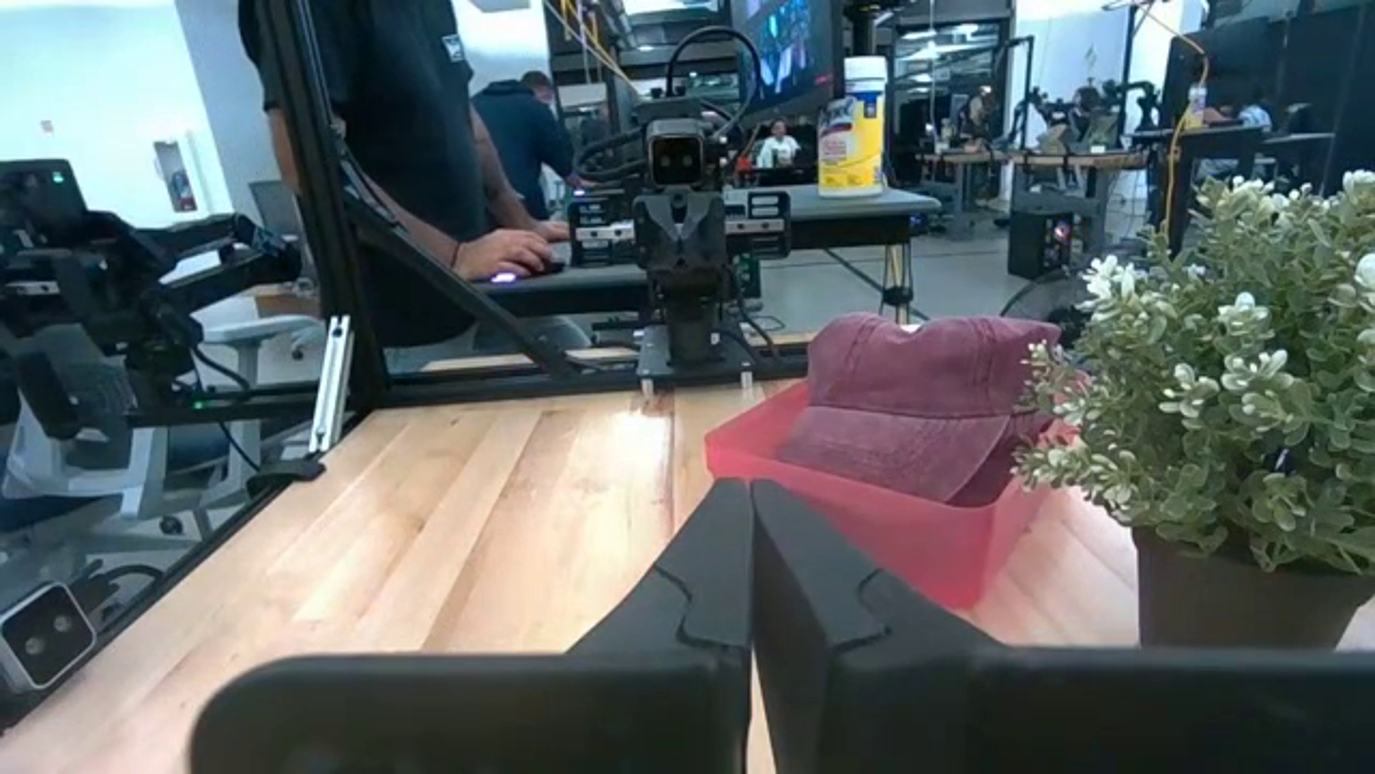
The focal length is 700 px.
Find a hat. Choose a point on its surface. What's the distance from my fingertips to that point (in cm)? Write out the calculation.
Where the fingertips would meet: pixel (747, 511), depth ≈ 10.9 cm
Hat: pixel (905, 422), depth ≈ 43.3 cm
Ahead = object depth - fingertip depth = 43.3 - 10.9 = 32.4 cm
Right of the fingertips ≈ 13.0 cm
Down from the fingertips ≈ 0.0 cm
Total distance = sqrt(ahead^2 + right^2 + down^2) = sqrt(32.4^2 + 13.0^2 + 0.0^2) = 34.9 cm
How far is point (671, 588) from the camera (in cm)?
6.9
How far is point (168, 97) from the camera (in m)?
4.327
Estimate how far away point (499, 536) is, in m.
0.491
